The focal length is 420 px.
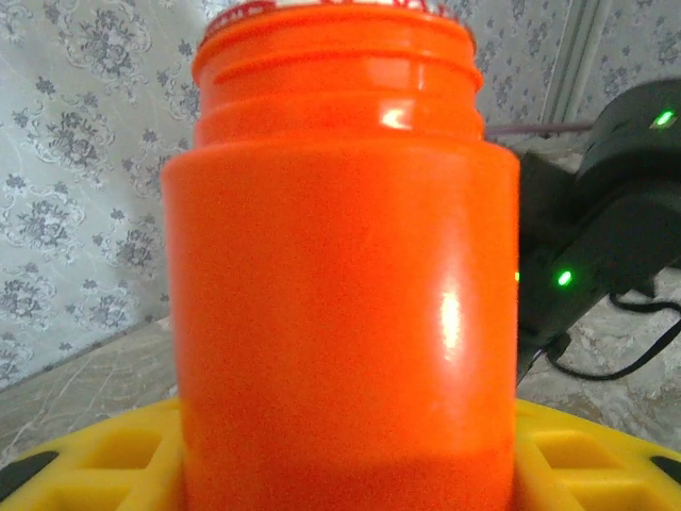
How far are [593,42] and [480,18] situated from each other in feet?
0.79

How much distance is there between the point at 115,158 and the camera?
389 mm

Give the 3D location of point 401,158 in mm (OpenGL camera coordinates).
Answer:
(6, 11, -47)

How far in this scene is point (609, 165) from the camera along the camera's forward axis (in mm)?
162

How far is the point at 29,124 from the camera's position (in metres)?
0.34

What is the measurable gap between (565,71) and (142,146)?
2.202 feet

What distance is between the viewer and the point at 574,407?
0.39 meters

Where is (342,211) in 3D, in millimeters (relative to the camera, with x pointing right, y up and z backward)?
(0, 5, -46)

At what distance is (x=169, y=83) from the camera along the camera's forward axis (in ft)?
1.25

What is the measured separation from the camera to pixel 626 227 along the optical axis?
0.16 meters

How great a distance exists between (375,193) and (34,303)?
1.624 feet

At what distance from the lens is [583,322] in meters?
0.46

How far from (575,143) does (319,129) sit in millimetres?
806

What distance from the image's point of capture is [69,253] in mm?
413

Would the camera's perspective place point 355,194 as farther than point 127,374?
No

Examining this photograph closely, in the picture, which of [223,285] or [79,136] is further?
[79,136]

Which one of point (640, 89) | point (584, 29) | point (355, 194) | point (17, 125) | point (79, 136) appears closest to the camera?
point (355, 194)
